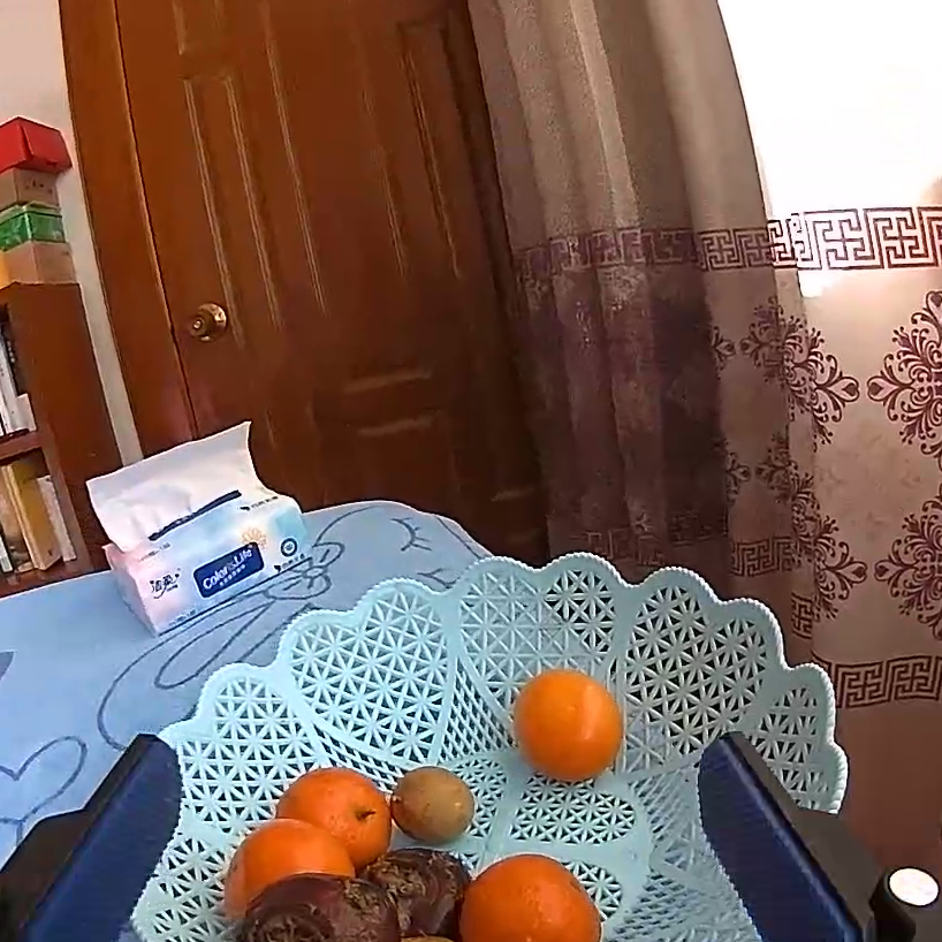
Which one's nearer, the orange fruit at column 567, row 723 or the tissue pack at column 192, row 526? The orange fruit.
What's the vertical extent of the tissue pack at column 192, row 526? Roughly 8.5 centimetres.
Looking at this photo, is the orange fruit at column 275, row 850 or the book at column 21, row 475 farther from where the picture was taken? The book.
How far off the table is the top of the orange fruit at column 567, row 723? Roughly 3.6 centimetres.
